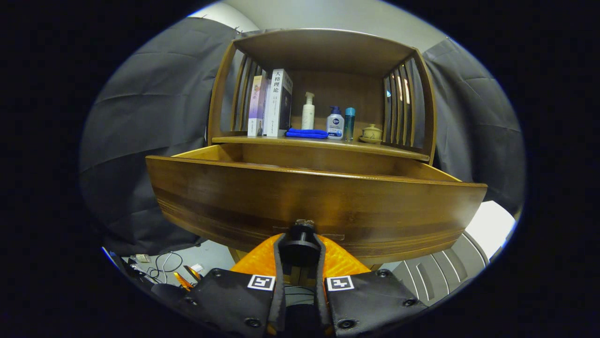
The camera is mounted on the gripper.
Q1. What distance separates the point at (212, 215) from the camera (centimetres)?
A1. That's 15.6 cm.

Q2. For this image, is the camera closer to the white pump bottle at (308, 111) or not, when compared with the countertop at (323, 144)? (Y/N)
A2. N

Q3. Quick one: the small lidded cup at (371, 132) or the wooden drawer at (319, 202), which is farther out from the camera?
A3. The farther one is the small lidded cup.

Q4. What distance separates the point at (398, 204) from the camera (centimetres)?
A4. Looks like 13.0 cm.

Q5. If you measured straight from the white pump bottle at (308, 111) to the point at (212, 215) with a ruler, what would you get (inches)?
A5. roughly 19.2 in

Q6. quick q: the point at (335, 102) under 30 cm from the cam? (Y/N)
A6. N

